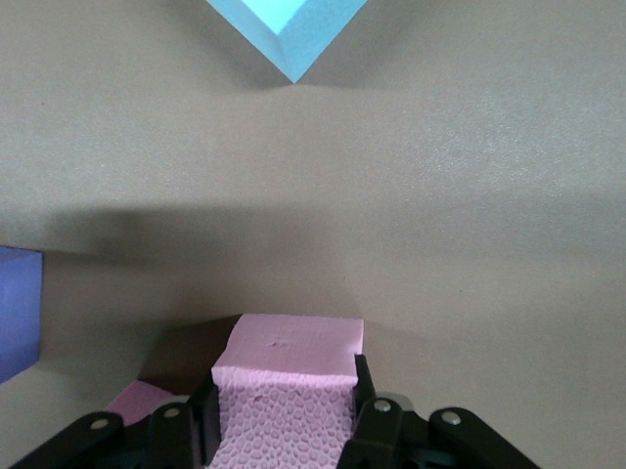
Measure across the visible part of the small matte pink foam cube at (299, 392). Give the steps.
Physical span ≈ 4.7 cm
Endpoints: (218, 391), (352, 394)
Apparent span = √((352 − 218)² + (394 − 391)²) = 134 px
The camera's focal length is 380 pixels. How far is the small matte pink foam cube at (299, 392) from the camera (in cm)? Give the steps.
Distance = focal length × physical span ÷ apparent span = 380 × 4.7 ÷ 134 = 13.3 cm
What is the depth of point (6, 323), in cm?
16.7
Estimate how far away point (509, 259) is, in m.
0.181
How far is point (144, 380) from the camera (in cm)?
19.5
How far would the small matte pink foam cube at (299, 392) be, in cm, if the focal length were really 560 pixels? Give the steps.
Distance = focal length × physical span ÷ apparent span = 560 × 4.7 ÷ 134 = 19.6 cm
